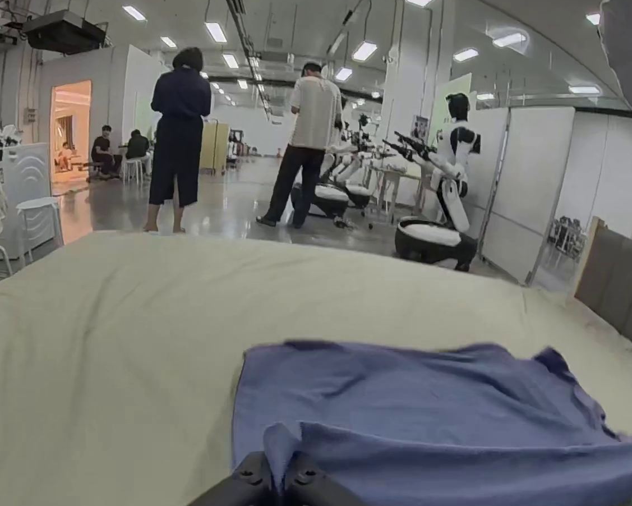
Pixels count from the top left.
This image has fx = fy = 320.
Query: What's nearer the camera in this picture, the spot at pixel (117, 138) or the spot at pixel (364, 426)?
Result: spot at pixel (364, 426)
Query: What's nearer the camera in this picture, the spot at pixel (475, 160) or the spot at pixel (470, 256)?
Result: spot at pixel (470, 256)
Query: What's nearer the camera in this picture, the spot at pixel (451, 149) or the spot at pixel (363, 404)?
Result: spot at pixel (363, 404)
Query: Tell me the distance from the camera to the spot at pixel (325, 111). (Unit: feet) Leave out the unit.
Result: 9.3
